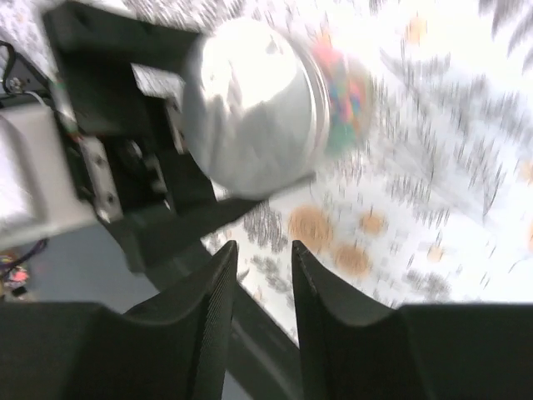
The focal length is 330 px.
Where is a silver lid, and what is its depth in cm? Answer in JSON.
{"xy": [251, 107], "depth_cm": 15.8}
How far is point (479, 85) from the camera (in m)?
0.190
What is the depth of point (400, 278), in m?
0.250
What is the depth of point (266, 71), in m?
0.148
